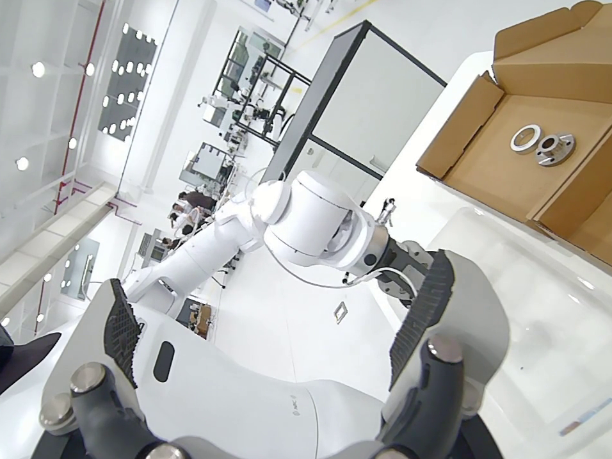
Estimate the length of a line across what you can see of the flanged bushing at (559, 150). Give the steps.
Real size ≈ 4.9 cm
Edges: (536, 152), (573, 149)
Apparent size = sqrt((573 - 536)^2 + (152 - 149)^2) = 37 px
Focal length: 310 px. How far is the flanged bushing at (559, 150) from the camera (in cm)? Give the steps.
Distance = focal length * real size / apparent size = 310 * 4.9 / 37 = 41.1 cm
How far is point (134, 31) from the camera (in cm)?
487.6
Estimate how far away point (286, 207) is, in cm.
35.2
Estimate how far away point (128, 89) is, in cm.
520.0
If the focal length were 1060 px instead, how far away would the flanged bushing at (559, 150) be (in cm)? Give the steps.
Distance = focal length * real size / apparent size = 1060 * 4.9 / 37 = 140.4 cm
